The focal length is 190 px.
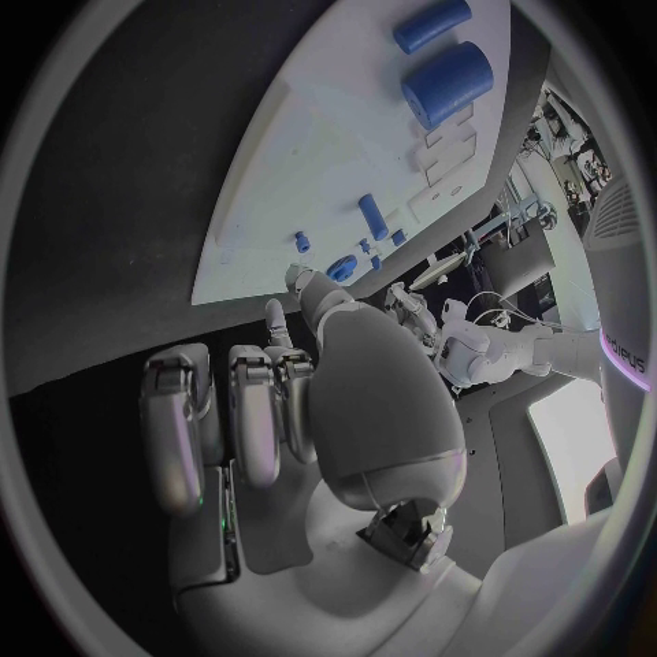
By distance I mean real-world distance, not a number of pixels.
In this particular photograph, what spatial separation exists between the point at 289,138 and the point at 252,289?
0.620 ft

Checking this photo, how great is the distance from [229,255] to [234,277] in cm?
4.0

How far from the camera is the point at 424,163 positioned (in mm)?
138

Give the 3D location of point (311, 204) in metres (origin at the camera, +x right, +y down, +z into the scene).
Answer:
(-0.010, -0.082, 0.141)

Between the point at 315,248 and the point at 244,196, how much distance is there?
12.3 cm

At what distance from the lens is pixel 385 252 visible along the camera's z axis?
382 millimetres

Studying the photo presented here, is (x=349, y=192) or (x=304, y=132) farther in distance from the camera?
(x=349, y=192)

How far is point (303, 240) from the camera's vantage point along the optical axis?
0.540 feet

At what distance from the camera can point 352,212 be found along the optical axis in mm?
178

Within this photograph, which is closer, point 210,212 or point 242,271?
point 210,212

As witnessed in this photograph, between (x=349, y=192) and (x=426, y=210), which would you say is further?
(x=426, y=210)

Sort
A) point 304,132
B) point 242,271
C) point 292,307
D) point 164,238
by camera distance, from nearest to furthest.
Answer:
point 304,132 → point 164,238 → point 242,271 → point 292,307

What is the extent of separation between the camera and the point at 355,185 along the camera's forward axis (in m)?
0.143

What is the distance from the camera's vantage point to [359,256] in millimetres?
337

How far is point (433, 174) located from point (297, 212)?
0.148 metres

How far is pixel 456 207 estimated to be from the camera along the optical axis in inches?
12.65

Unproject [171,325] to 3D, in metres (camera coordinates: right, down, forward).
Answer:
(-0.217, -0.003, 0.210)

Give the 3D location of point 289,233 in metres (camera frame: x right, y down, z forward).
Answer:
(-0.032, -0.070, 0.161)

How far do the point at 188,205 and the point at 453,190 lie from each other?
345 millimetres

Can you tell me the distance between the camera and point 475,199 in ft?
1.028

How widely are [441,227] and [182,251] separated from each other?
1.771 feet

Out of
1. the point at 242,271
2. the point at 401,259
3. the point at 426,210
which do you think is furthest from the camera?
the point at 401,259

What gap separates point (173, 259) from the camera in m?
0.130
